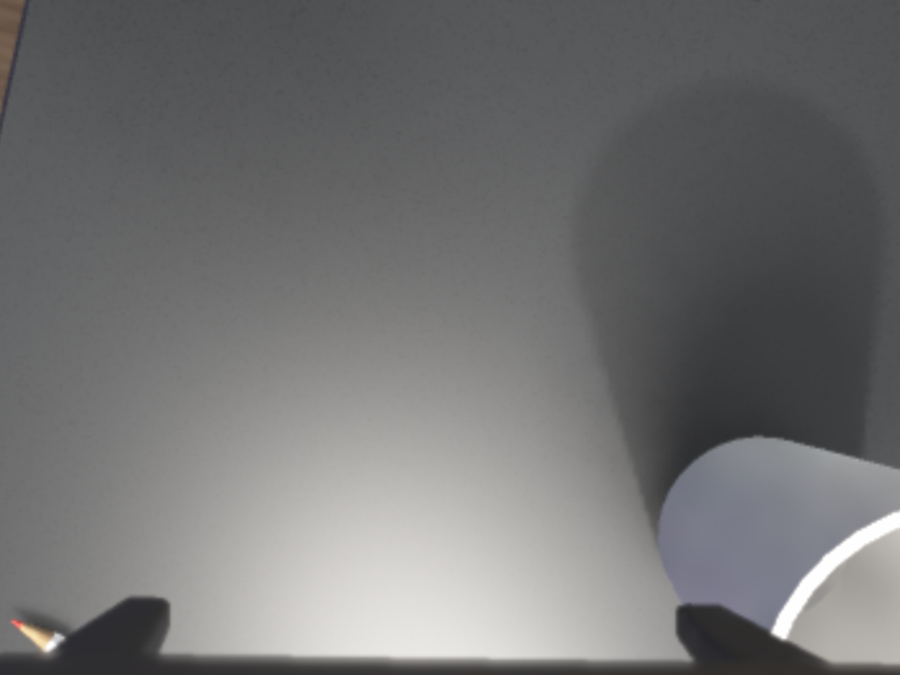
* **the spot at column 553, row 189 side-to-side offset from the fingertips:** right by 5.3 cm
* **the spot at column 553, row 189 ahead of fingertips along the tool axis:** 18.4 cm
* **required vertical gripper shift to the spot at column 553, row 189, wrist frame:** up by 6.3 cm
